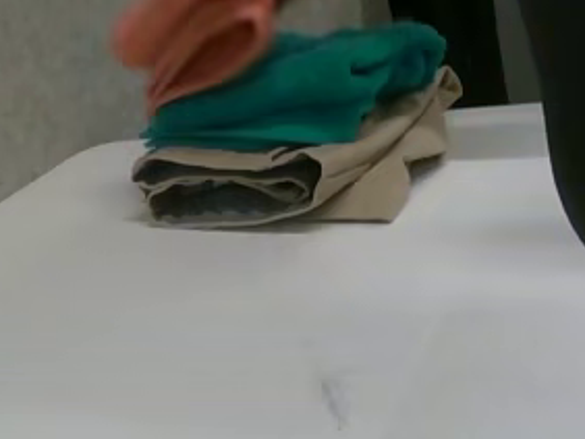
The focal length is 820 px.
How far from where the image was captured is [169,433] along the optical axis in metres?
0.421

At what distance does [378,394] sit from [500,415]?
60mm

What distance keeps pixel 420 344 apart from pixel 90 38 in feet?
2.286

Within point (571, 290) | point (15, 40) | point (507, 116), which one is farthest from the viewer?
point (15, 40)

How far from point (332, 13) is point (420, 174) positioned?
40.98 inches

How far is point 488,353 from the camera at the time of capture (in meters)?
0.428

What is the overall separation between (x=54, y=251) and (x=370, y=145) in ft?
0.930

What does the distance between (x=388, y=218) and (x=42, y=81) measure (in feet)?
1.695

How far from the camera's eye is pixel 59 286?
614mm

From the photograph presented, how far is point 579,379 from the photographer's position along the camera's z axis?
39.4 centimetres

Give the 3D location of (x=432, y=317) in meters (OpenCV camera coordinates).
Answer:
(0.076, 0.054, 0.468)

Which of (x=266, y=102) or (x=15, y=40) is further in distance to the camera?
(x=15, y=40)

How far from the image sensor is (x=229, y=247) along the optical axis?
0.606 m

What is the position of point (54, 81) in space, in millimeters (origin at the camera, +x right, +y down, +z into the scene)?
(-283, -164, 937)

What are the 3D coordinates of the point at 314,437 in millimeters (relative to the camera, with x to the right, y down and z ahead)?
(9, 103, 396)

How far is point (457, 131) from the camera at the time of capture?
0.711 m

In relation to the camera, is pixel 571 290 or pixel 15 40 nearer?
pixel 571 290

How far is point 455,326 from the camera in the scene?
455 mm

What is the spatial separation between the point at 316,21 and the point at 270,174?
1.014 m

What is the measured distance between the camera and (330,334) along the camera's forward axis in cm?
47.4

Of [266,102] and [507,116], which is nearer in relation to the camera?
[266,102]

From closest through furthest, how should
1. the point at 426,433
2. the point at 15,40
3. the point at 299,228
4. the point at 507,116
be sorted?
the point at 426,433
the point at 299,228
the point at 507,116
the point at 15,40

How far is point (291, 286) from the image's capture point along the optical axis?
0.534 metres
